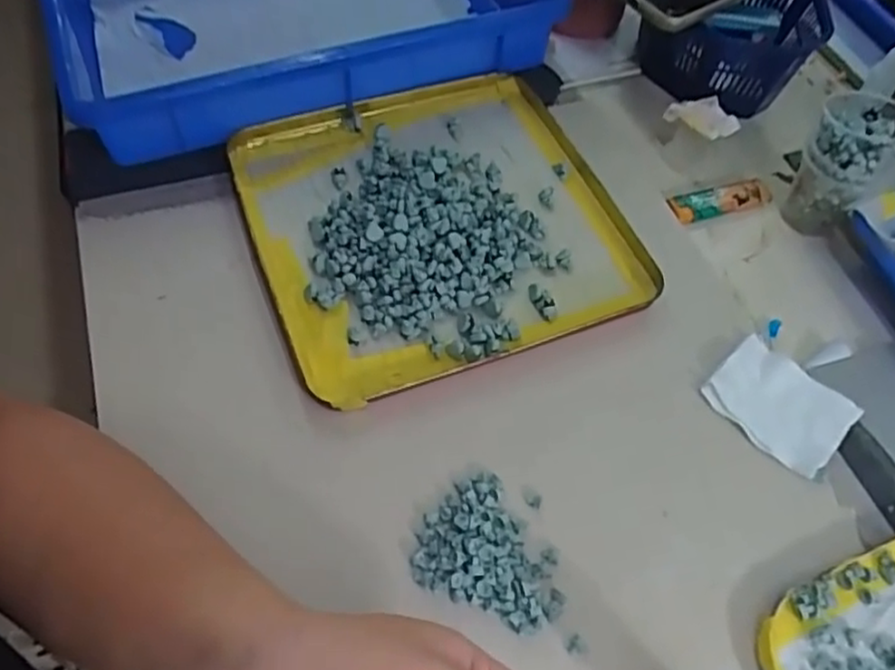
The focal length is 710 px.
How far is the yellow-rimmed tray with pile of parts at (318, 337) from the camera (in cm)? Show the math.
Opposite edges: (274, 307), (607, 190)
True size ≈ 24.3 cm
Apparent size = √((607 - 274)² + (307 - 190)²) = 353 px
Depth = focal length × true size / apparent size = 710 × 24.3 / 353 = 48.9 cm
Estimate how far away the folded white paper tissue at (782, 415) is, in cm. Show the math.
Opposite edges: (718, 368), (837, 450)
True size ≈ 8.7 cm
Apparent size = √((837 - 718)² + (450 - 368)²) = 145 px
Depth = focal length × true size / apparent size = 710 × 8.7 / 145 = 42.6 cm
